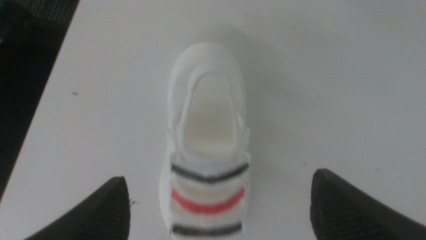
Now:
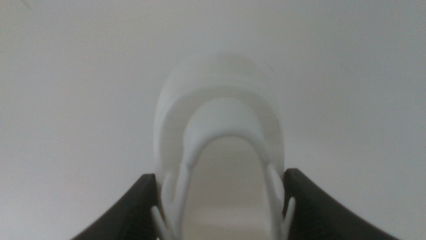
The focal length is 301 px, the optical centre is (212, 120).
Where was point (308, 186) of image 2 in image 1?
on the gripper
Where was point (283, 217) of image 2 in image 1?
on the gripper
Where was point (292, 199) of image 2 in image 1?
on the gripper
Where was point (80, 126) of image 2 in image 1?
hidden
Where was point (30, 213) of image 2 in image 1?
out of view
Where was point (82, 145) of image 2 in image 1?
hidden
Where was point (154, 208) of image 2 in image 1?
on the gripper
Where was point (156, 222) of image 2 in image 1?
on the gripper
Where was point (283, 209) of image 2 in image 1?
on the gripper
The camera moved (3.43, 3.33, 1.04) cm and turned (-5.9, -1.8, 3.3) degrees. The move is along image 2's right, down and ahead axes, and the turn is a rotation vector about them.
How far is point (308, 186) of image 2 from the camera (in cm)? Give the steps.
Same point in image 1: it moves with the camera, so can't triangulate
Estimated depth ≈ 10.2 cm
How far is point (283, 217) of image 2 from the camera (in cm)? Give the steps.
Same point in image 1: it moves with the camera, so can't triangulate
Estimated depth ≈ 11.8 cm
